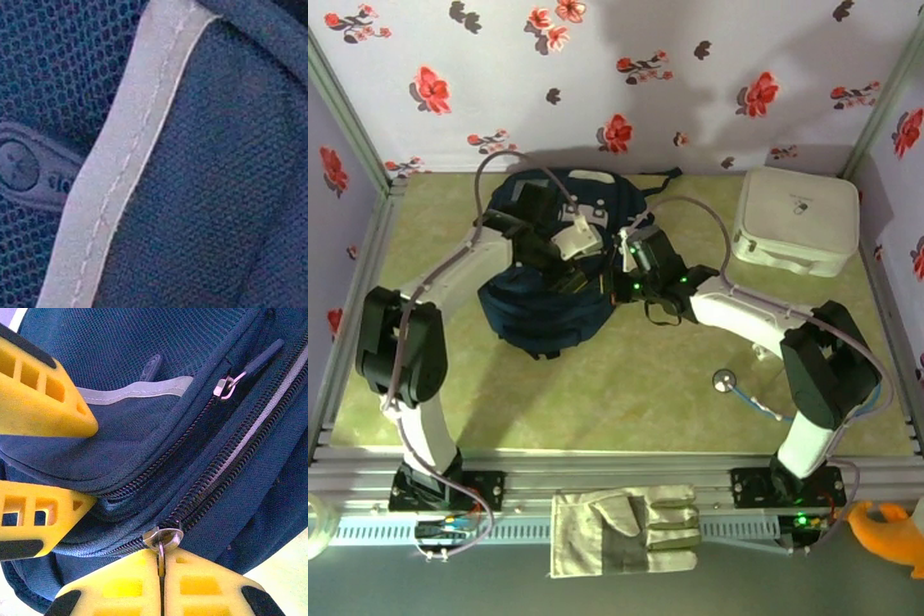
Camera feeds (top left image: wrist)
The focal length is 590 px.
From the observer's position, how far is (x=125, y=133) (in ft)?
0.288

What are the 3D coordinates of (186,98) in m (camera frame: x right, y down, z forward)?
(0.005, -0.008, 0.083)

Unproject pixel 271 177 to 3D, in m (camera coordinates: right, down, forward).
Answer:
(0.016, 0.003, 0.078)

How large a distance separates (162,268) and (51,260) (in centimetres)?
2.0

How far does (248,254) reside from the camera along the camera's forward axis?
0.080m

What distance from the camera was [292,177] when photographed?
0.077m

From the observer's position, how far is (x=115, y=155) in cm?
8.9

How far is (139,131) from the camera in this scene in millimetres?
87

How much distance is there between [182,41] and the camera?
0.083 meters

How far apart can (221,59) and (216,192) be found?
18 millimetres

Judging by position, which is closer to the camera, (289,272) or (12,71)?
(289,272)

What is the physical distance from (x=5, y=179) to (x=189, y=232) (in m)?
0.034

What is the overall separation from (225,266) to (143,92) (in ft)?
0.089

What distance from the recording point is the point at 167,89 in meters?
0.084

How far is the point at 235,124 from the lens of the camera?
0.080 m

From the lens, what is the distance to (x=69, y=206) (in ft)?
0.308

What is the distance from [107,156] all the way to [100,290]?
2.1 centimetres

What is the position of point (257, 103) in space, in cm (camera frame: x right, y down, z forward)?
(1.4, -0.7, 7.8)

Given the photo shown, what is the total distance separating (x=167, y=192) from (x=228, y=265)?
0.013 m
